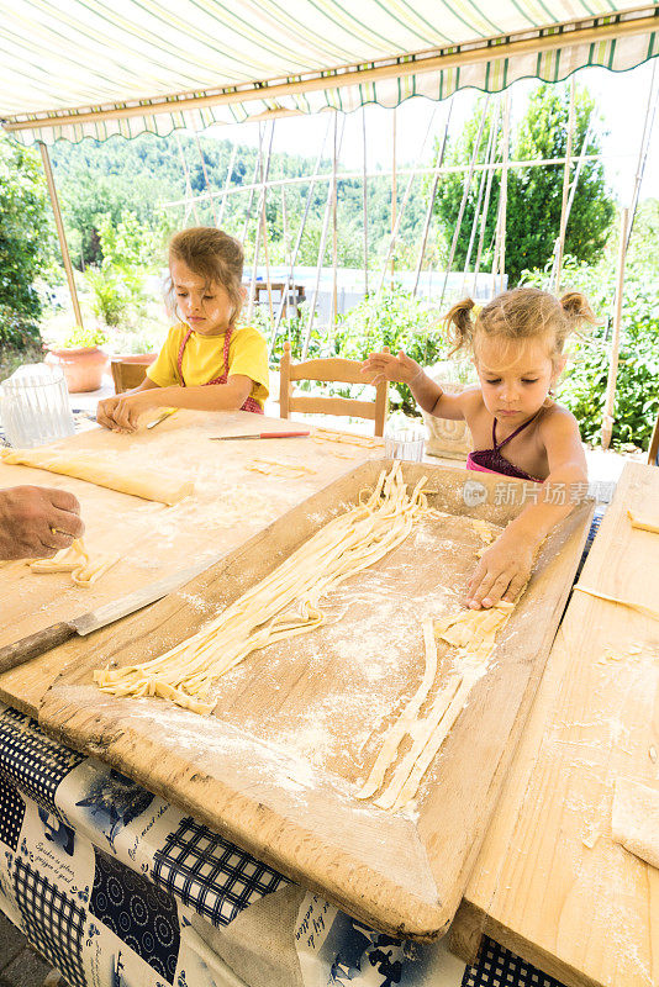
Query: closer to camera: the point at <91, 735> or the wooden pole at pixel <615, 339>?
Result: The point at <91, 735> is nearer the lens.
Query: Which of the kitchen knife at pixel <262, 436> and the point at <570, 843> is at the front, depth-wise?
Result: The point at <570, 843> is nearer the lens.
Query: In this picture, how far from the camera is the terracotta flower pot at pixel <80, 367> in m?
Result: Around 3.688 m.
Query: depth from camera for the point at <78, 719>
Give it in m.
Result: About 0.608 m from the camera.
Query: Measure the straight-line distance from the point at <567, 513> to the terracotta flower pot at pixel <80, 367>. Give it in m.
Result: I get 3.331 m.
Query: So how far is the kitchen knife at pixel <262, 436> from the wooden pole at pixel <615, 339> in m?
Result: Somewhere around 1.903 m.
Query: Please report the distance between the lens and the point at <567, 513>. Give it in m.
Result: Roughly 0.972 m.
